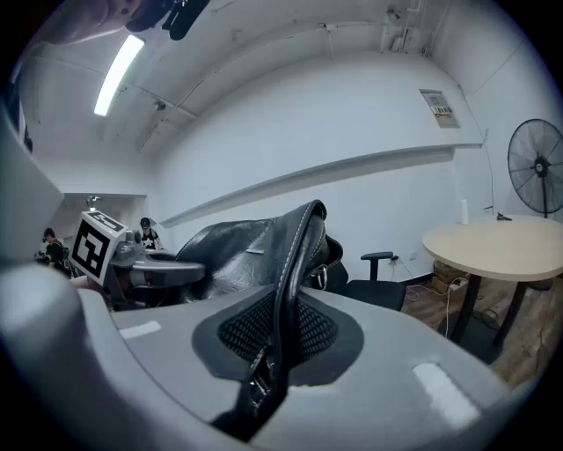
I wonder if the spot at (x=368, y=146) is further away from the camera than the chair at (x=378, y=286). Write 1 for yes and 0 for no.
1
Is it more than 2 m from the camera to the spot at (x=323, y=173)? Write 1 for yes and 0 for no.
0
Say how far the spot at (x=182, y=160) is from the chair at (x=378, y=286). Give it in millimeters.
About 2976 mm apart.
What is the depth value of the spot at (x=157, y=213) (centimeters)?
222.4 cm, roughly.
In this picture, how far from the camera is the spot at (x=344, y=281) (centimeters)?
Roughly 101.5 cm.
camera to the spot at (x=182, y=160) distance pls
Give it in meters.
1.813 m, roughly.
